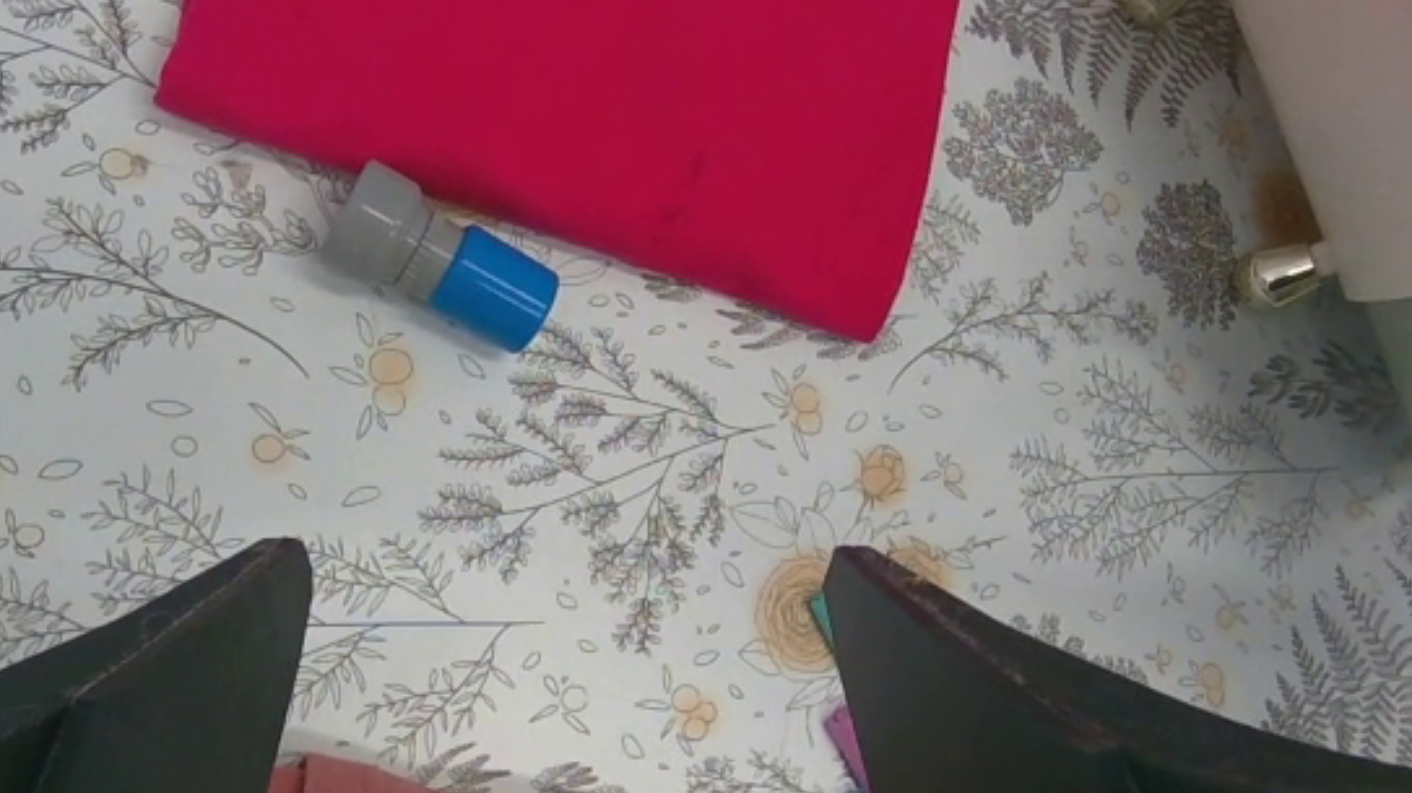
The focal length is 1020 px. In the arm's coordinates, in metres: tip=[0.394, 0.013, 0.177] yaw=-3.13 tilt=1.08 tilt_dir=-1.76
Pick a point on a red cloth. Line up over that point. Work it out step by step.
Red cloth: at (638, 32)
Going straight down, the gripper lands at: (390, 588)
Error right in the image ≈ 0.068 m
Error up in the image ≈ 0.173 m
Image right, in the arm's axes = (cos(yaw), sin(yaw)) = (cos(-3.13), sin(-3.13)) = (-1.000, -0.012)
Image up, in the arm's axes = (-sin(yaw), cos(yaw)) = (0.012, -1.000)
Move = error right · image right + error up · image up = 0.068 · (-1.000, -0.012) + 0.173 · (0.012, -1.000) = (-0.066, -0.174) m
New position = tip + move = (0.394, 0.013) + (-0.066, -0.174) = (0.328, -0.161) m
Distance to move = √((-0.066)² + (-0.174)²) = 0.186 m
Already lined up (within 0.02 m)? 0.186 ≥ 0.02, so no
